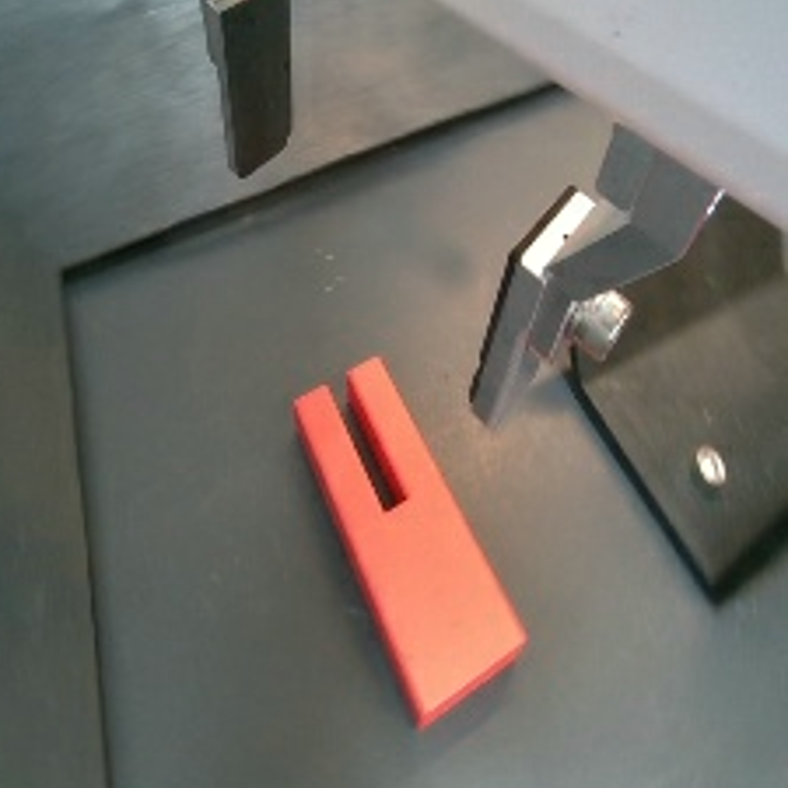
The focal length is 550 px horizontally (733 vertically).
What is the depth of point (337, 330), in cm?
26.1
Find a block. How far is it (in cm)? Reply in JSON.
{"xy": [446, 625], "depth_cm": 18.0}
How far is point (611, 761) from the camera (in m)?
0.173
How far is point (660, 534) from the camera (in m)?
0.207
